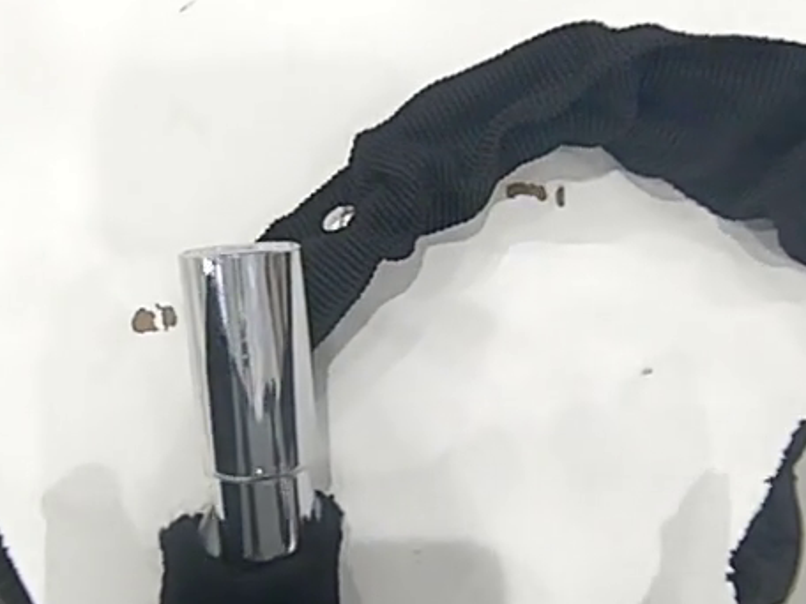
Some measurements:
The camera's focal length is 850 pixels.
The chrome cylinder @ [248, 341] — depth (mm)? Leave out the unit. 129
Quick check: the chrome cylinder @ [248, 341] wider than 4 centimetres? no
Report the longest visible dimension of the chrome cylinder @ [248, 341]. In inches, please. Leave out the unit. 1.9
